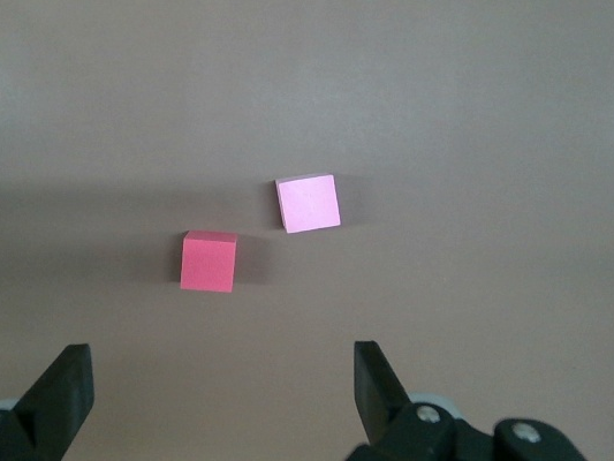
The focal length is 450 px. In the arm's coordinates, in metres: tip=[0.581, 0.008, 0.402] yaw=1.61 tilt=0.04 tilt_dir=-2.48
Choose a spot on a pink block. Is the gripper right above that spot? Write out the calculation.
Pink block: at (209, 252)
Going straight down, the gripper lands at: (250, 207)
Gap right in the picture ~ -0.047 m
Gap up in the picture ~ -0.044 m
Picture right, in the arm's axes = (cos(yaw), sin(yaw)) = (cos(1.61), sin(1.61)) = (-0.039, 0.999)
Picture up, in the arm's axes = (-sin(yaw), cos(yaw)) = (-0.999, -0.039)
Move = gap right * picture right + gap up * picture up = -0.047 * (-0.039, 0.999) + (-0.044) * (-0.999, -0.039) = (0.046, -0.045) m
New position = tip + move = (0.581, 0.008) + (0.046, -0.045) = (0.627, -0.037) m
Length of the move = sqrt(0.046**2 + (-0.045)**2) = 0.064 m
Lined up (within 0.02 m)? 0.064 >= 0.02, so no
